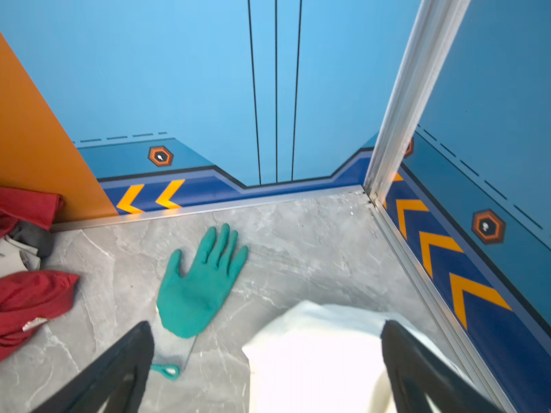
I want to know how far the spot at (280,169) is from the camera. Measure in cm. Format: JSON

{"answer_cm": 50.3}

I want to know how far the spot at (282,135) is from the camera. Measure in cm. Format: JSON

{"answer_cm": 44.8}

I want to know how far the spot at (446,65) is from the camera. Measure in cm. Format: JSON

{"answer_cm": 35.3}

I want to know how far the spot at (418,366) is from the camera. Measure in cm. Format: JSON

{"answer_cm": 7.4}

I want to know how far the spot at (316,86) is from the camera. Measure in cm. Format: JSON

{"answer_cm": 39.6}

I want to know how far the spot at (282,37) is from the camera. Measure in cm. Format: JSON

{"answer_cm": 33.8}

